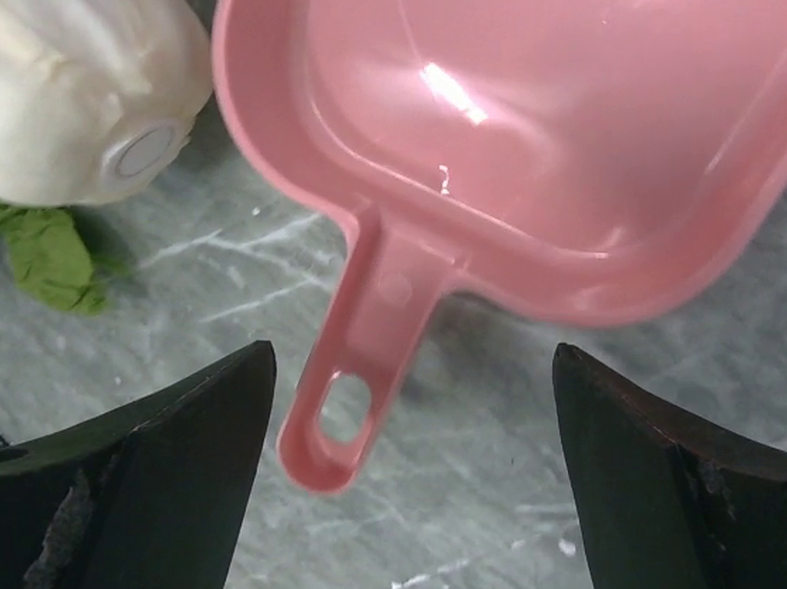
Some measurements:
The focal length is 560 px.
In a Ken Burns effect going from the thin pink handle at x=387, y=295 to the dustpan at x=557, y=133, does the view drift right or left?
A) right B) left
A
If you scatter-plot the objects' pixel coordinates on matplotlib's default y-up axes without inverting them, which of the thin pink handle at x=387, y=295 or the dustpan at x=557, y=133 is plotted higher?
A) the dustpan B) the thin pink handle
B
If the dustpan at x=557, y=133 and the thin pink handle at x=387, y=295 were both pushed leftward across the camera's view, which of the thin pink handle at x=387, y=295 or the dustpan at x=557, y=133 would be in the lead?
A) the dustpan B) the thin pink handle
B
